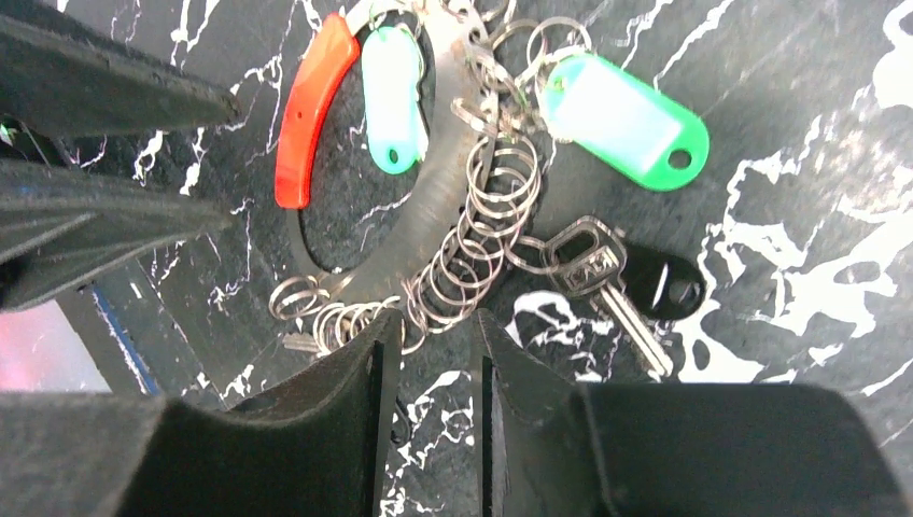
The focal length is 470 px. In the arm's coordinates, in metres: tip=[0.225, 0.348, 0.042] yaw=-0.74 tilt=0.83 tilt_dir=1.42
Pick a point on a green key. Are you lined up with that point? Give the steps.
Green key: at (606, 113)
Where the gripper would land, going straight down: (470, 298)
Offset right in the picture ≈ 0.047 m
Offset up in the picture ≈ 0.062 m
Picture right, in the arm's axes = (cos(yaw), sin(yaw)) = (cos(-0.74), sin(-0.74)) = (0.738, -0.674)
Picture up, in the arm's axes = (-sin(yaw), cos(yaw)) = (0.674, 0.738)
Move = offset right × picture right + offset up × picture up = 0.047 × (0.738, -0.674) + 0.062 × (0.674, 0.738) = (0.076, 0.014) m
Goal = tip + move = (0.225, 0.348) + (0.076, 0.014) = (0.301, 0.362) m
Distance to move = √(0.076² + 0.014²) = 0.077 m
Lined up (within 0.02 m)? 0.077 ≥ 0.02, so no
